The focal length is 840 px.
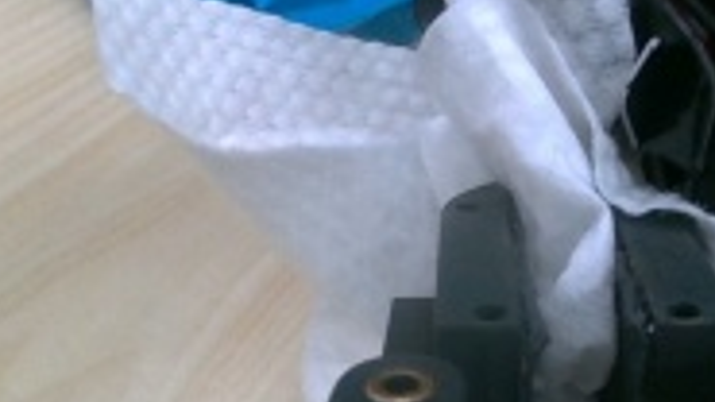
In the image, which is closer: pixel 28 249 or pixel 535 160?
pixel 535 160

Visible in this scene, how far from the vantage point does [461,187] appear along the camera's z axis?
110 mm

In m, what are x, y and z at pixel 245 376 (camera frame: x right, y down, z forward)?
(-0.025, 0.041, 0.199)

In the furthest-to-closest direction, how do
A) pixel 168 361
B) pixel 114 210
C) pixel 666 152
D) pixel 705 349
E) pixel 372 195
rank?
pixel 114 210 > pixel 168 361 > pixel 372 195 > pixel 666 152 > pixel 705 349

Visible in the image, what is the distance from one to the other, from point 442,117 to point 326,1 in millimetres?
135

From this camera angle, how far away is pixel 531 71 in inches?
3.86

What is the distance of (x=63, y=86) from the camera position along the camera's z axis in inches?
9.98

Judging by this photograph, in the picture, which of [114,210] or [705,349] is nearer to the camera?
[705,349]

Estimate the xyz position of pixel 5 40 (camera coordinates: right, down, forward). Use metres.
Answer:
(-0.102, -0.047, 0.262)

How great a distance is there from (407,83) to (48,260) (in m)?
0.123

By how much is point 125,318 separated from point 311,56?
0.317 feet

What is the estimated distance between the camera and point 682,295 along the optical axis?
0.251 feet

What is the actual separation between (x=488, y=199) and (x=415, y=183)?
0.023m

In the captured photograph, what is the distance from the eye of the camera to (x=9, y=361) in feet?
0.635

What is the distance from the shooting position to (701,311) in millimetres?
74

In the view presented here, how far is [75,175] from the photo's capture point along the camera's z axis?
0.762 feet

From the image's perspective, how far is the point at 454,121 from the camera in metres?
0.109

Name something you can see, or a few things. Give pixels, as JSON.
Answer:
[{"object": "white wipe", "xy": [291, 125]}]
